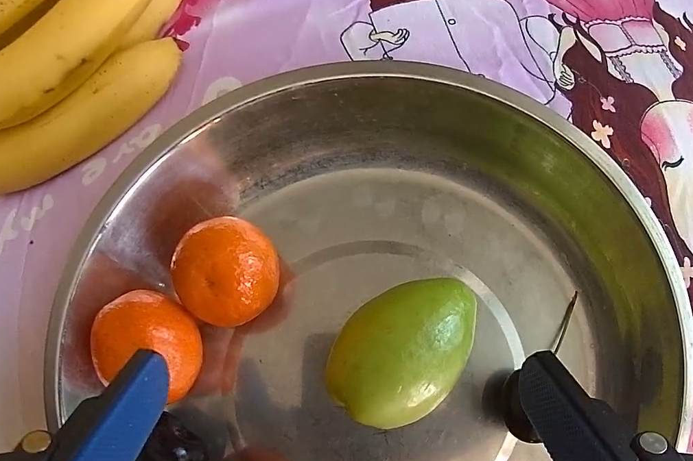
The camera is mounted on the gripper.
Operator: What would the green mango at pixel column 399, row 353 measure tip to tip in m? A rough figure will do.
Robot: It comes to about 0.05 m.
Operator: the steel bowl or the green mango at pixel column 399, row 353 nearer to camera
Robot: The green mango, it seems.
